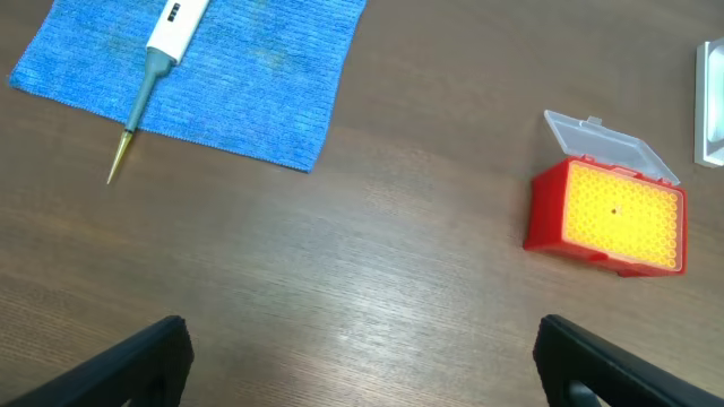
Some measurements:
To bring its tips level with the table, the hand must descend 242 millimetres.
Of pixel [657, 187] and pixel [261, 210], pixel [261, 210] is lower.
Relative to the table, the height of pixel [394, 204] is 0 millimetres.
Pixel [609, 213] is 57 millimetres above the table.
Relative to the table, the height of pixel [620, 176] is 58 millimetres.
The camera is 344 millimetres above the table.
